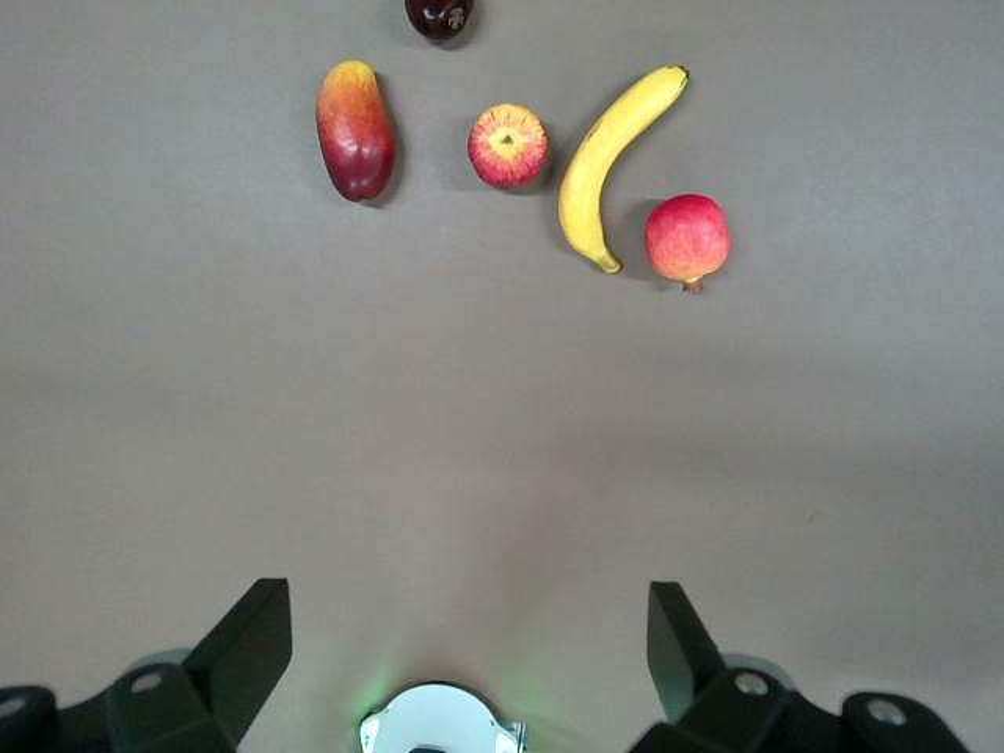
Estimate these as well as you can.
Query: To move the banana farther from the frame's centre, would a left or right pan of the camera help?
Result: left
Query: If this photo were printed as a transparency, would the banana appear on the left or right when viewed face-up?
Result: right
